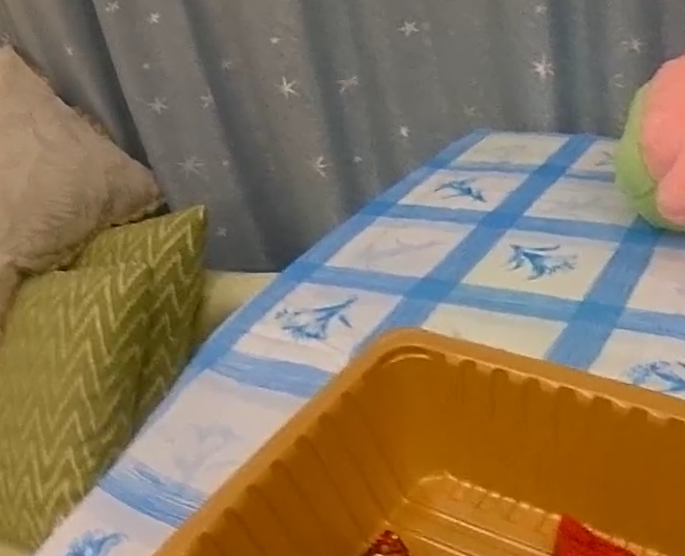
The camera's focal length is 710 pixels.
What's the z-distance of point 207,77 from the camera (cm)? 106.0cm.
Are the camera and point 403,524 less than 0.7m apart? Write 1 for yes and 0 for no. 1
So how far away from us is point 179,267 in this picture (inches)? 38.4in.
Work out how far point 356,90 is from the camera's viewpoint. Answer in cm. 90.8cm.
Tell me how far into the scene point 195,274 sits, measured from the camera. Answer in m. 0.994m.
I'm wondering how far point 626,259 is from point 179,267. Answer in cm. 64.9cm.
